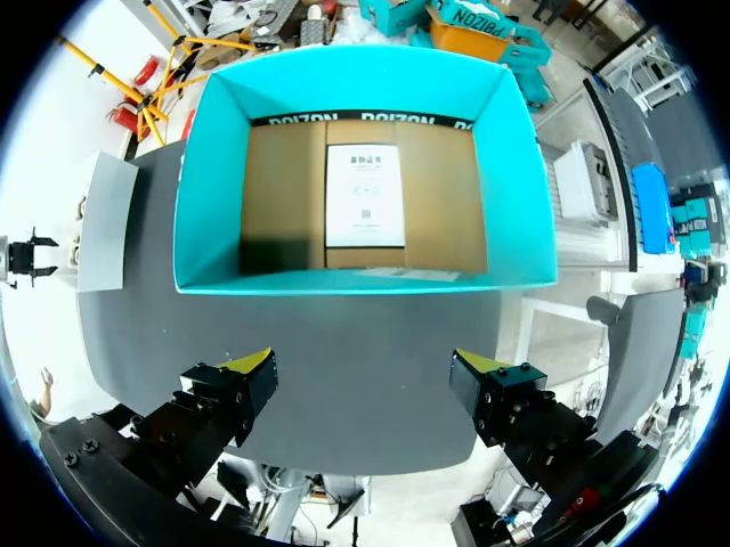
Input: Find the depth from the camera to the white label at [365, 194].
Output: 349 mm.
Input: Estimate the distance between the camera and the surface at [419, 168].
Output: 348 mm.
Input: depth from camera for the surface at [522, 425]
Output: 51 mm.
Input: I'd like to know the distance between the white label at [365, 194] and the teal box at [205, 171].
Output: 230 mm.
